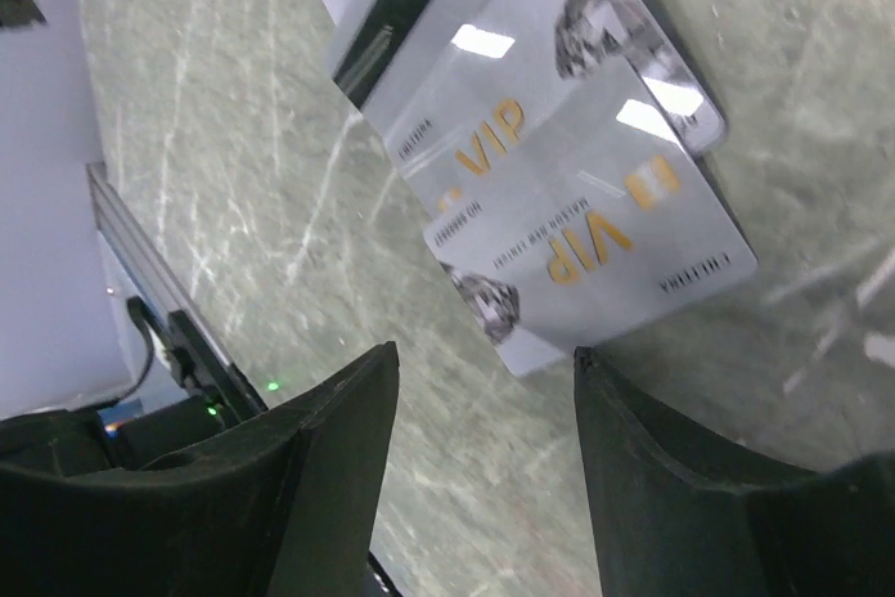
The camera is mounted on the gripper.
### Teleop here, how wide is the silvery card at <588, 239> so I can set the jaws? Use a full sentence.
The estimated width of the silvery card at <588, 239> is 53 mm.

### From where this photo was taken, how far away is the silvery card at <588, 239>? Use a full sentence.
The estimated depth of the silvery card at <588, 239> from the camera is 137 mm.

